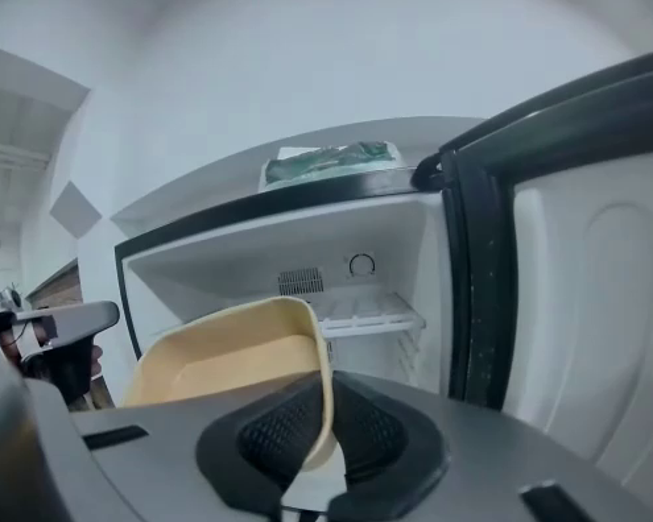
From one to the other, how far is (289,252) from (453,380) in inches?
12.85

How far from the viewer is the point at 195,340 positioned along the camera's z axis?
0.15 m

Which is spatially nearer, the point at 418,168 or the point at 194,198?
the point at 418,168

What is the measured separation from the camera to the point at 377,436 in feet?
0.20

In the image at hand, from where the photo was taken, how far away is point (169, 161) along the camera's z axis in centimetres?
50.0

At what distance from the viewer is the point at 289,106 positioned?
0.43m

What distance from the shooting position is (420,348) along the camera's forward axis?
20.0cm

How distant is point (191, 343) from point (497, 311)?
0.22 metres

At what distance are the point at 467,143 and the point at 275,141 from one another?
465 mm

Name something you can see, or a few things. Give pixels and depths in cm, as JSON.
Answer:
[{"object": "smooth tan rounded-rectangular container", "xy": [222, 360], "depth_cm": 14.8}]

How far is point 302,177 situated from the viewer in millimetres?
206

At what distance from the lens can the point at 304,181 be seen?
0.658 ft

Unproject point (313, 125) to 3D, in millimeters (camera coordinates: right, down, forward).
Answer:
(-32, -317, 424)

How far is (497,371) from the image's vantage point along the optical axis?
7.9 cm

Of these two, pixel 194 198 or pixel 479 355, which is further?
pixel 194 198

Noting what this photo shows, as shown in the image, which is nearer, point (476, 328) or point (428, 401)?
point (428, 401)

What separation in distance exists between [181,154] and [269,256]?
460mm

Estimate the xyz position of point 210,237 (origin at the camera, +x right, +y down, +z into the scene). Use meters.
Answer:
(-0.111, -0.023, 0.176)
